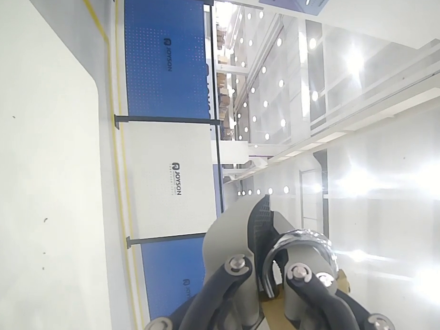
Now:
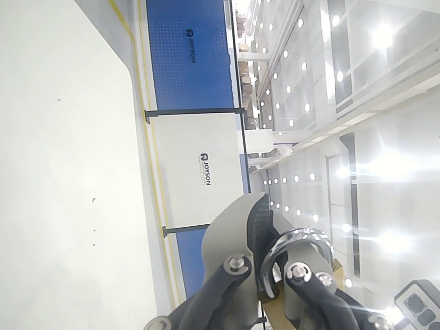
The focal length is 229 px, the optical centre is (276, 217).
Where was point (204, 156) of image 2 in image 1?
[175, 165]
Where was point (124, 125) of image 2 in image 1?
[86, 138]
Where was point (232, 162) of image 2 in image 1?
[205, 172]
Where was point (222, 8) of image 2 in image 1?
[202, 21]
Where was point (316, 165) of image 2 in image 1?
[290, 178]
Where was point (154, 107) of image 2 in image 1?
[125, 113]
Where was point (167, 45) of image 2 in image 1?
[143, 51]
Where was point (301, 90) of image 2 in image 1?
[278, 105]
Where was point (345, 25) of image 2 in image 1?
[321, 48]
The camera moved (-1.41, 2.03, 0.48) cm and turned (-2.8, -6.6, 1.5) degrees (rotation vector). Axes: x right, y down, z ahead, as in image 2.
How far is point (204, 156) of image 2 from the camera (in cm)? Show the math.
Match in image 1: (175, 165)
Lens distortion: small
With the camera's turn undone = (175, 165) rotated by (2.8, 6.6, -1.5) degrees = (203, 158)
Parallax in y = 158 - 156 = 2 px, too small to triangulate
Depth ≈ 283.9 cm
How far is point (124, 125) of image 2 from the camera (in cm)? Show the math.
Match in image 1: (86, 138)
Lens distortion: too large to triangulate
Depth ≈ 44.6 cm
